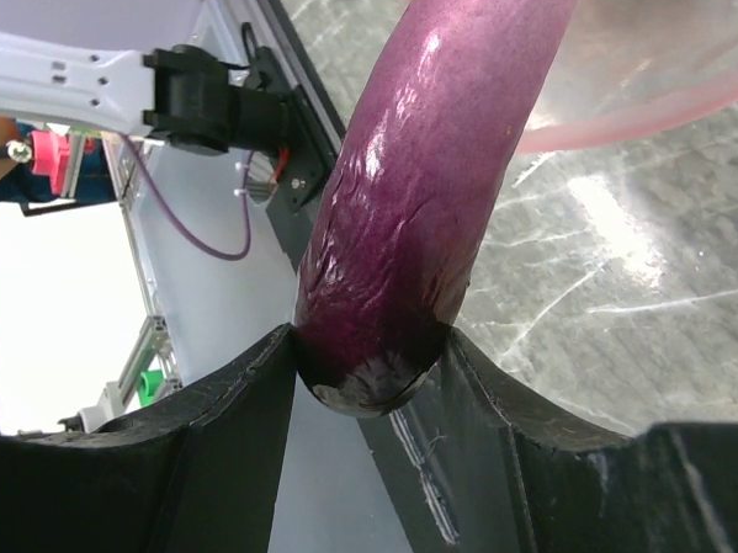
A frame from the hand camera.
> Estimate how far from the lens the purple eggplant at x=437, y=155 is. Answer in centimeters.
~11.0 cm
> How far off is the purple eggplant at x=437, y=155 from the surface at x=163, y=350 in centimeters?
~85.6 cm
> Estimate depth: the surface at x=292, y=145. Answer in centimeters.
~51.1 cm
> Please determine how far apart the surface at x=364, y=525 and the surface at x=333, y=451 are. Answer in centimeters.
~7.4 cm
